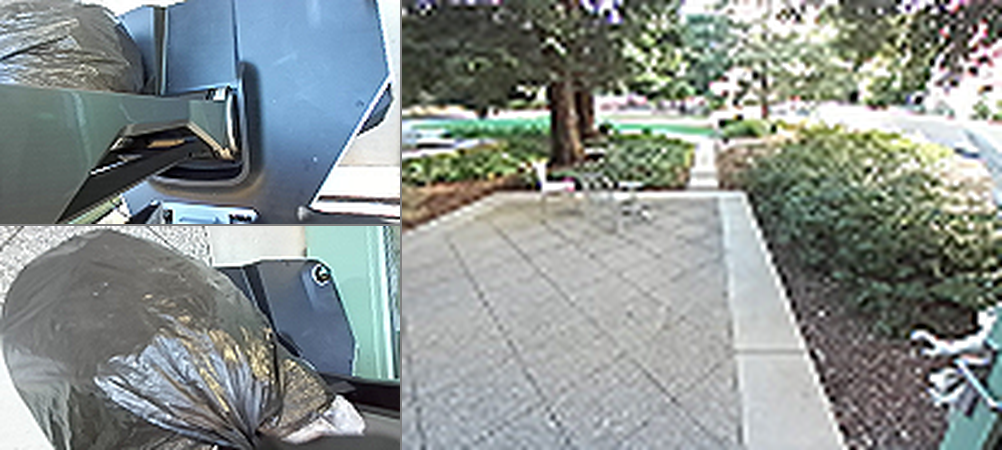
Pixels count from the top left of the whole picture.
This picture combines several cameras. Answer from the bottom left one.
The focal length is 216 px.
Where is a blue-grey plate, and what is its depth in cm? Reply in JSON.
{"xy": [305, 325], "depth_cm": 55.1}
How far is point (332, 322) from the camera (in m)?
0.572
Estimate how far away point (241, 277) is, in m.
0.554
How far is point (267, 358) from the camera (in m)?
0.138
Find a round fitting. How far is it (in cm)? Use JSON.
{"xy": [322, 274], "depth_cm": 58.8}
